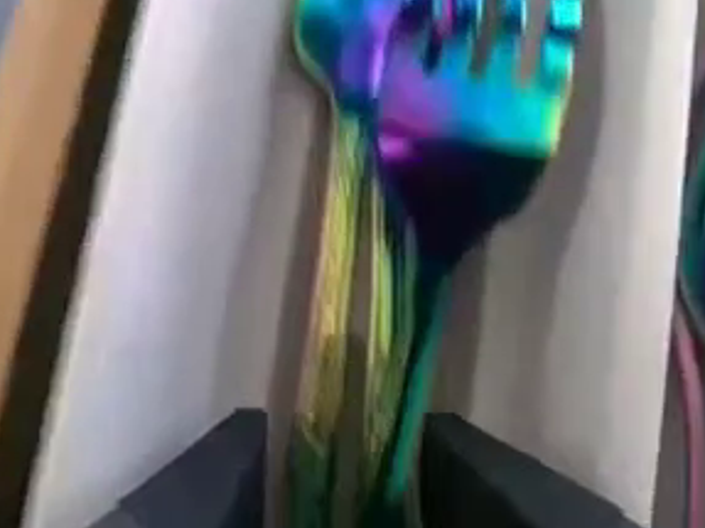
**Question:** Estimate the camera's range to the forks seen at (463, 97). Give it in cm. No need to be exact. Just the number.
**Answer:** 11

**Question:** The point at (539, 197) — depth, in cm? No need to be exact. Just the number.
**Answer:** 10

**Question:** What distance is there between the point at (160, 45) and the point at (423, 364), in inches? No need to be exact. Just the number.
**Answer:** 2

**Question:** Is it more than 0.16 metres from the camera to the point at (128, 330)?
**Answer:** No.

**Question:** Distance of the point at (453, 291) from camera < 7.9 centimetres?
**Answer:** No.

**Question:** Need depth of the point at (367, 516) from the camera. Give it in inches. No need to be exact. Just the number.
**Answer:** 4

